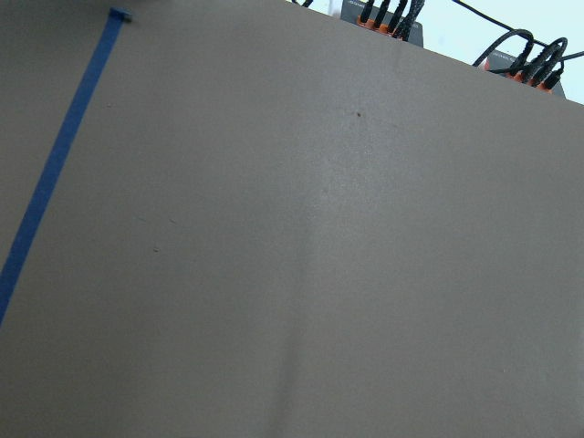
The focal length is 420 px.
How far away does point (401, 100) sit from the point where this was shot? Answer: around 335 mm
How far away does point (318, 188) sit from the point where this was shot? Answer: around 301 mm
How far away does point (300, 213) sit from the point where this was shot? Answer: around 294 mm
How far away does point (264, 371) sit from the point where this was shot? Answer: around 262 mm
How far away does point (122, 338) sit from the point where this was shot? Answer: around 250 mm
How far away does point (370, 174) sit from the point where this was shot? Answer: around 313 mm
